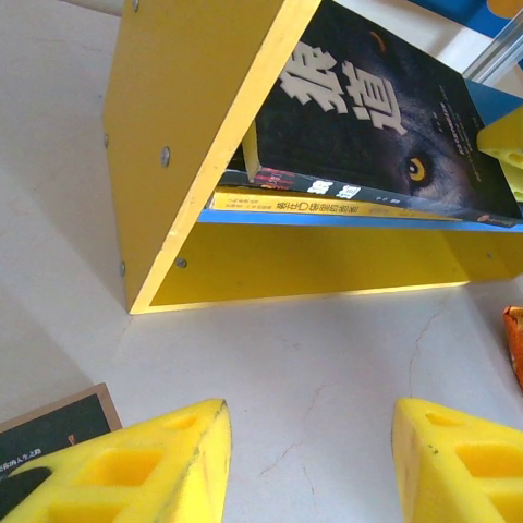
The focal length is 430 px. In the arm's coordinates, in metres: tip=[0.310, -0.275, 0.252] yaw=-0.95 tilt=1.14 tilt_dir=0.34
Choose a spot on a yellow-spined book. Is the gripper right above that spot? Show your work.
Yellow-spined book: at (315, 202)
Going straight down, the gripper lands at: (116, 509)
Offset right in the image: about 0.048 m
Offset up in the image: about 0.144 m
Image right, in the arm's axes = (cos(yaw), sin(yaw)) = (cos(-0.95), sin(-0.95)) = (0.582, -0.813)
Image up, in the arm's axes = (-sin(yaw), cos(yaw)) = (0.813, 0.582)
Move = offset right * image right + offset up * image up = 0.048 * (0.582, -0.813) + 0.144 * (0.813, 0.582) = (0.145, 0.045) m
Goal = tip + move = (0.310, -0.275) + (0.145, 0.045) = (0.455, -0.230) m
Distance to move = sqrt(0.145^2 + 0.045^2) = 0.152 m
Lined up (within 0.02 m)? 0.152 >= 0.02, so no
